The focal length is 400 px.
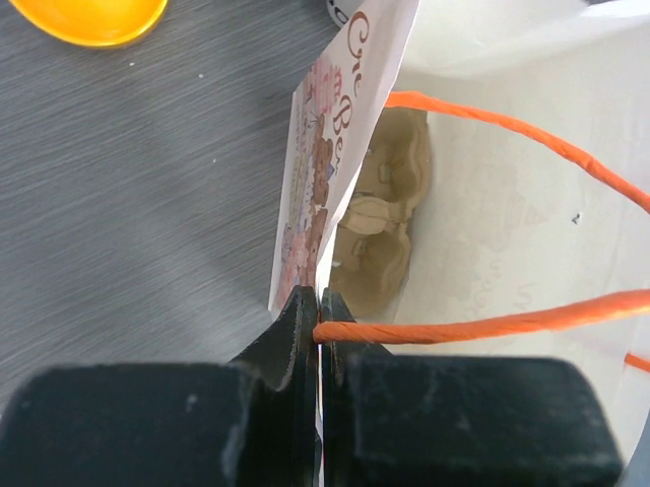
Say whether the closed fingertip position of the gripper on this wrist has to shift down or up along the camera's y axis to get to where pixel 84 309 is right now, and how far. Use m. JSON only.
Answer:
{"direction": "down", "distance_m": 0.039}

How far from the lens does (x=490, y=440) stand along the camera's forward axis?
3.0 cm

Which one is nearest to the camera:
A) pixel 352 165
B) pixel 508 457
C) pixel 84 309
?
pixel 508 457

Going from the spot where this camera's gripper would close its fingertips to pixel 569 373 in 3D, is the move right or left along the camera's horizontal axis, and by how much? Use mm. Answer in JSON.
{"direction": "right", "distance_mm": 24}

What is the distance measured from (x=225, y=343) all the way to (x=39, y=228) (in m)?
0.190

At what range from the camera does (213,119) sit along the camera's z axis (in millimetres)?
353

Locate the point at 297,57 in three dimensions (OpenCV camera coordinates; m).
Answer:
(-0.026, -0.171, 0.361)

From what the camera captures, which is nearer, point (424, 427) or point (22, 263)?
point (424, 427)

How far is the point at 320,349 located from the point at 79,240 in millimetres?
329

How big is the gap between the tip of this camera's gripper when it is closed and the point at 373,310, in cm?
24.2

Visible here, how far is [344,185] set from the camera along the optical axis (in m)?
0.133

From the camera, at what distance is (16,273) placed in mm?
336

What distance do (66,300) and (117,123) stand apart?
0.162 metres

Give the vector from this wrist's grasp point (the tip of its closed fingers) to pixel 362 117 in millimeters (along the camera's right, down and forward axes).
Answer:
(16, -62, -15)

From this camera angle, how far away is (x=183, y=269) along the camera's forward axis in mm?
367

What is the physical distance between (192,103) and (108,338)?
225 mm

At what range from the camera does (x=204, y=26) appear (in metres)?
0.340

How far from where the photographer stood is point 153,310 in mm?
367

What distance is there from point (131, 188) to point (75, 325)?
13.3 cm

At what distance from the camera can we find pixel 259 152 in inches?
14.43

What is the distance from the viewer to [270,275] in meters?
0.386

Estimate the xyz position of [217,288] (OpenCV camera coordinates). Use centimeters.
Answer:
(-10.2, 4.1, 37.7)

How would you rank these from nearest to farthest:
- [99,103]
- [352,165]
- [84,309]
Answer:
1. [352,165]
2. [99,103]
3. [84,309]

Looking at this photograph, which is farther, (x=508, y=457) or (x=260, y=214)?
(x=260, y=214)

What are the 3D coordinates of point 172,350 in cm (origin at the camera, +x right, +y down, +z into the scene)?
(-14.6, 9.9, 37.6)

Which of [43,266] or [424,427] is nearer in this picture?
[424,427]

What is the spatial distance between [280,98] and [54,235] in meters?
0.230
